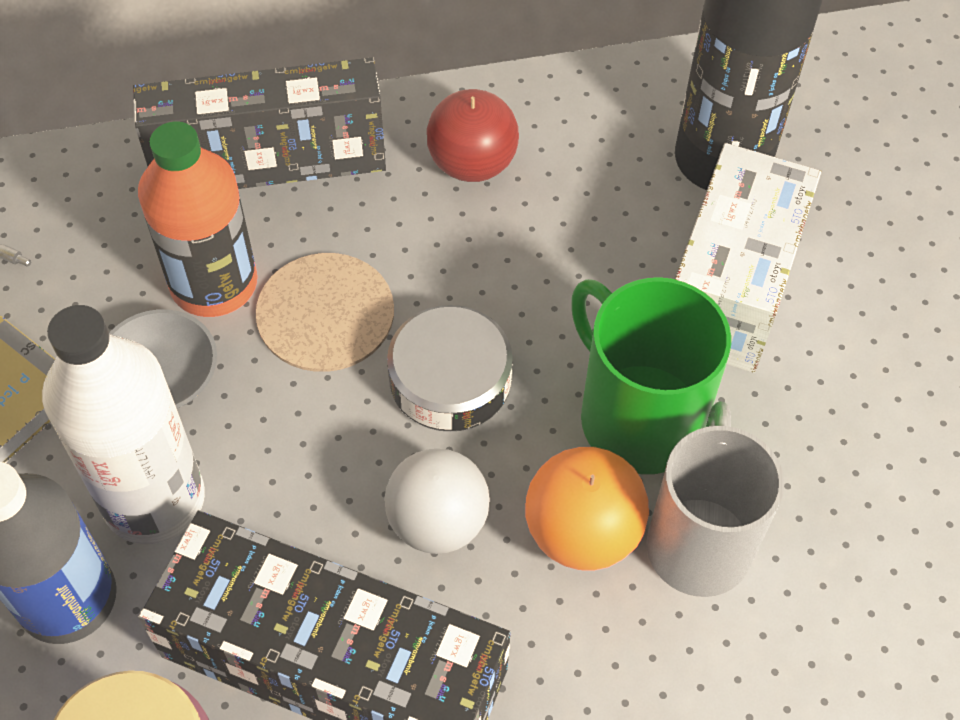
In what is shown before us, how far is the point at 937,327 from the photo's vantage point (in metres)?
0.990

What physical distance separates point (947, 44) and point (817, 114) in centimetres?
13.8

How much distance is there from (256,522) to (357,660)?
0.520 ft

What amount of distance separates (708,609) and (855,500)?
5.10 inches

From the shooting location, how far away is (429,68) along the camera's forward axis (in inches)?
64.20

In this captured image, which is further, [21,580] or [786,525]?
[786,525]

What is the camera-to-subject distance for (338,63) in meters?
1.000

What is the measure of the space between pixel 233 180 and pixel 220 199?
0.020m

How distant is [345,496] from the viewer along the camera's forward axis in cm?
91.8

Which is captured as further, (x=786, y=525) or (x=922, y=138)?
(x=922, y=138)

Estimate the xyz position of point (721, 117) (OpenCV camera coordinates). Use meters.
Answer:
(0.171, -0.172, 0.980)

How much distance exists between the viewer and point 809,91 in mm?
1102

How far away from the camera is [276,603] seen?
0.802 m

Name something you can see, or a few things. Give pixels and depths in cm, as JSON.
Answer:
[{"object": "box", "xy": [748, 242], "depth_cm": 92.9}, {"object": "ball", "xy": [437, 501], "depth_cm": 84.7}]

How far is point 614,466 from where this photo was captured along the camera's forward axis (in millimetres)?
856

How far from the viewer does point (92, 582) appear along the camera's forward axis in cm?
83.2

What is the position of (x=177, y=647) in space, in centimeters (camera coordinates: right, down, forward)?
(-18.0, 17.1, 82.2)

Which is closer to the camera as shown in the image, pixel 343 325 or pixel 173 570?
pixel 173 570
